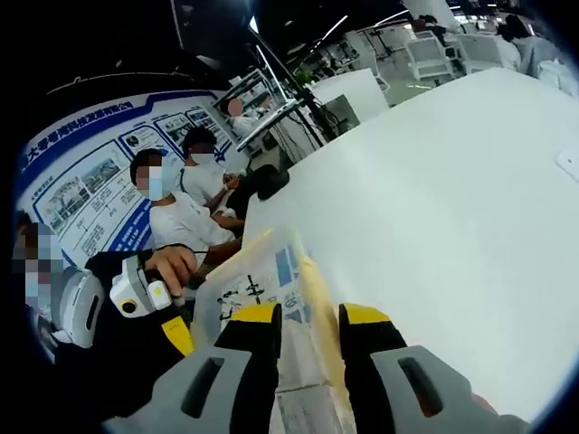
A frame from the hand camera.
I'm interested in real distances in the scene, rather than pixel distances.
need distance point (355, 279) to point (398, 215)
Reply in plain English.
The direct distance between point (355, 279) and point (398, 215) works out to 3.9 inches.
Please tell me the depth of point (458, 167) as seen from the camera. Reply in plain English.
The scene depth at point (458, 167) is 8.2 inches.
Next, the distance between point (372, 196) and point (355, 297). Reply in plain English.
Straight-line distance, point (372, 196) to point (355, 297): 5.9 inches.
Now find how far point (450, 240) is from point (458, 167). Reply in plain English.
Straight-line distance, point (458, 167) to point (450, 240): 4.9 inches.
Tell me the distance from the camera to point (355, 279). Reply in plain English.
The camera is separated from point (355, 279) by 8.1 inches.
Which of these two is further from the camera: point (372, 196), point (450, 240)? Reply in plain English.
Out of point (372, 196) and point (450, 240), the one further from the camera is point (372, 196).
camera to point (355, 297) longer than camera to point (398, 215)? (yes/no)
no
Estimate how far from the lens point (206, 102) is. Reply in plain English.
Point (206, 102) lies at roughly 129.4 inches from the camera.
